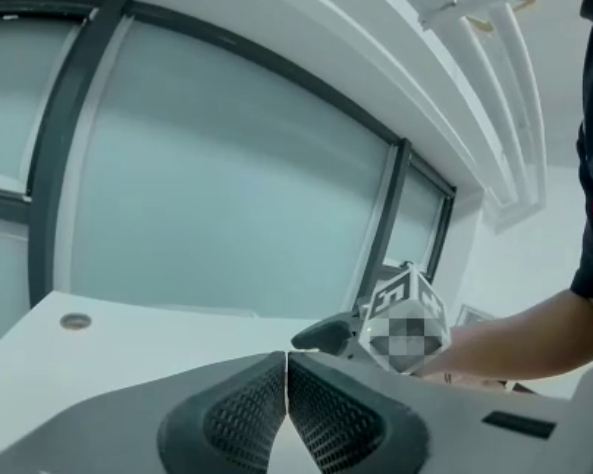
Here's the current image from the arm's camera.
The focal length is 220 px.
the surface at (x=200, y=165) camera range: 858 millimetres
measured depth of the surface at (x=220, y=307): 1019 millimetres
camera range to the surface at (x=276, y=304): 1185 millimetres
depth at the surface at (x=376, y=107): 1104 millimetres
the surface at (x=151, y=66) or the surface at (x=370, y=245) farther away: the surface at (x=370, y=245)
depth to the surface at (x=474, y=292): 1940 millimetres
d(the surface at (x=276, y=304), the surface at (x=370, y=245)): 725 millimetres
